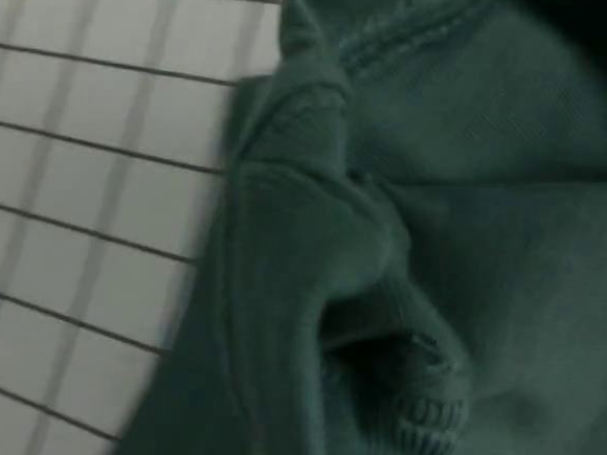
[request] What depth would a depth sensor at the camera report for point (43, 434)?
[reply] The camera is 425 mm from point (43, 434).
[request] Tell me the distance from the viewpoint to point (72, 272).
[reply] Close to 448 mm.
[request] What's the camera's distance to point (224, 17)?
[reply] Roughly 445 mm from the viewpoint.
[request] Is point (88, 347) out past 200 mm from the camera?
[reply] yes
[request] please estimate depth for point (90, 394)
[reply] It's roughly 417 mm from the lens.
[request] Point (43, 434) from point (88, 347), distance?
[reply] Approximately 44 mm.
